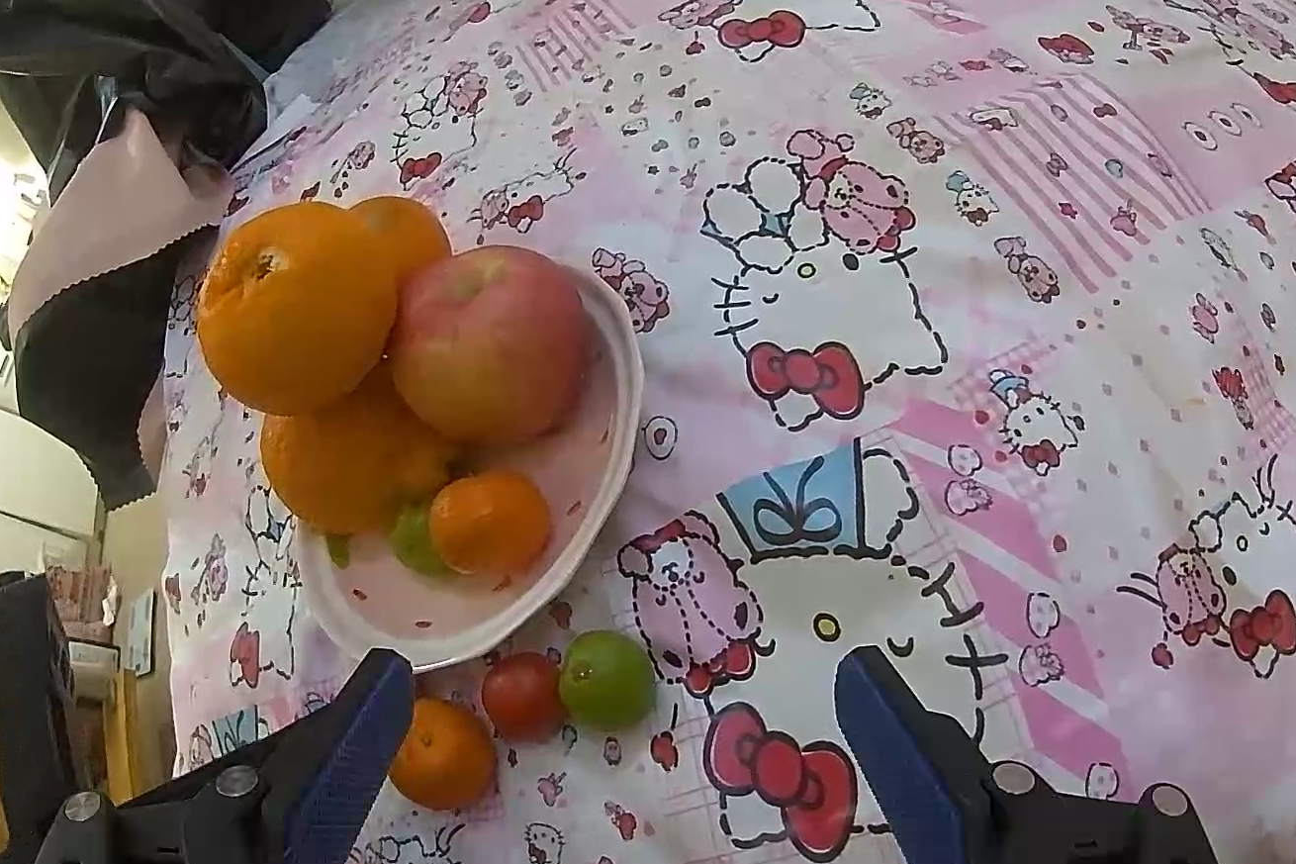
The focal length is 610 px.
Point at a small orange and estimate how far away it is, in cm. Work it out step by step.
Location: (491, 519)
Edge pixels: (428, 522), (551, 522)
Size in the image = 551 − 428 = 123 px
Actual size ≈ 4.6 cm
Distance from the camera = focal length × actual size / size in the image = 610 × 4.6 / 123 = 22.8 cm
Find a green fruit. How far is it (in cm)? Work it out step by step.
Location: (606, 671)
Edge pixels: (560, 675), (655, 686)
Size in the image = √((655 − 560)² + (686 − 675)²) = 96 px
Actual size ≈ 3.1 cm
Distance from the camera = focal length × actual size / size in the image = 610 × 3.1 / 96 = 19.7 cm
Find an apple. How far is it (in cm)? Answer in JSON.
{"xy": [491, 336], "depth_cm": 20.6}
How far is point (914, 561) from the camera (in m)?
0.170
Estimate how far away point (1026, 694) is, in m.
0.140
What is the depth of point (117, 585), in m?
1.615
